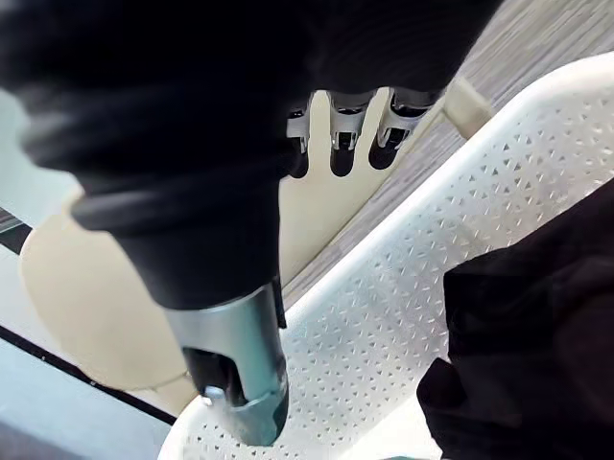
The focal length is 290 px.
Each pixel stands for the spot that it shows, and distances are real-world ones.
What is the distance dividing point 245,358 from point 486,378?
9.1 cm

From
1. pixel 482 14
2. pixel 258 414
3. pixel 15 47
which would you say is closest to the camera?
pixel 15 47

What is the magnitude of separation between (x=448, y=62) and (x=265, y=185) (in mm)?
54

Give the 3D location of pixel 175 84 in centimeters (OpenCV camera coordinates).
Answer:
(-1.7, -2.2, 4.0)

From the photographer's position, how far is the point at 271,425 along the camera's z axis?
0.280 ft

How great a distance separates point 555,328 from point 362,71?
11.3cm

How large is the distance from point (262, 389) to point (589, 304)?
116 mm

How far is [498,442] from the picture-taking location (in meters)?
0.108

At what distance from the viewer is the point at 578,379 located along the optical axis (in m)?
0.096

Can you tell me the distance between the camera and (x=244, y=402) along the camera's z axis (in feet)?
0.250

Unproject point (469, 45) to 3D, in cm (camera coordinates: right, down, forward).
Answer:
(3.9, -4.5, 6.6)

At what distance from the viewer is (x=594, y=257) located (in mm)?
103

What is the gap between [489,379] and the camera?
0.104 metres

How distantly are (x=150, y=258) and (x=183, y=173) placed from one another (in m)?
0.018

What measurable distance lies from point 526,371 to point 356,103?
0.128 metres

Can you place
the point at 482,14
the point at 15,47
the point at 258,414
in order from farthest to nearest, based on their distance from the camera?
1. the point at 258,414
2. the point at 482,14
3. the point at 15,47

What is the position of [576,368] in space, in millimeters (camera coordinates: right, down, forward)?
(94, 43, 97)

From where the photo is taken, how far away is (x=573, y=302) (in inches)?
4.08

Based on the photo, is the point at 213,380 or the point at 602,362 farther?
the point at 602,362

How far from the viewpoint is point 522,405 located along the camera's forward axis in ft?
0.351

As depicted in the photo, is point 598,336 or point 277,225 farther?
point 598,336

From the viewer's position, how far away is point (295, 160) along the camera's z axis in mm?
58
